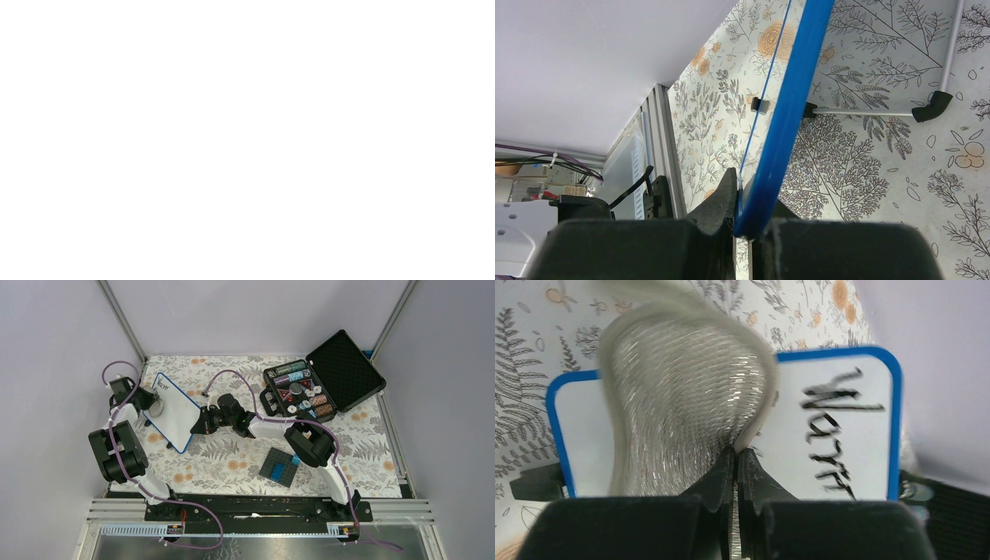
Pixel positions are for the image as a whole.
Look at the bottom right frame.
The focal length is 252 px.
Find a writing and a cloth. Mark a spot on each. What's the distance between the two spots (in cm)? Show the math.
Writing: at (834, 438), depth ≈ 14.5 cm
Cloth: at (682, 414), depth ≈ 13.4 cm
Offset across the image ≈ 8.6 cm
Depth offset = 14.5 - 13.4 = 1.1 cm
Straight-line distance = √(offset across the image² + depth offset²) = √(8.6² + 1.1²) = 8.7 cm
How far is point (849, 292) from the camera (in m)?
0.378
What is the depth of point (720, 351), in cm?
12.5
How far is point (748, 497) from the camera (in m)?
0.076
